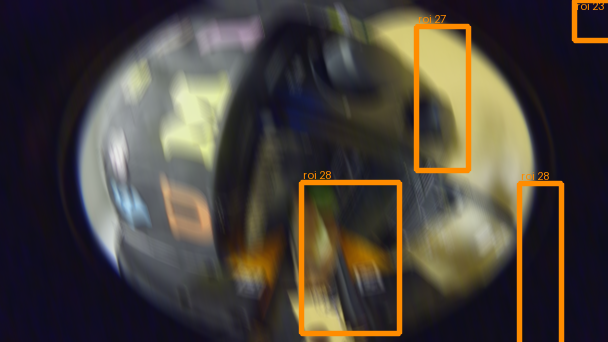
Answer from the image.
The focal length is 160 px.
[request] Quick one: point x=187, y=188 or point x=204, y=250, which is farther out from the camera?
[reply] point x=204, y=250
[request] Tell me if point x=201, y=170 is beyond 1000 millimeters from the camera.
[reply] No
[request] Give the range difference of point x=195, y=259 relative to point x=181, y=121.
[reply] Point x=195, y=259 sits 179 millimeters further back.
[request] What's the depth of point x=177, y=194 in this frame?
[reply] The camera is 514 millimeters from point x=177, y=194.
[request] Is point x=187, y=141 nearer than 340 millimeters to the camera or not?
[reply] No
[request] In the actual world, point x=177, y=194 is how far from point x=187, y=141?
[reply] My estimate is 276 millimeters.
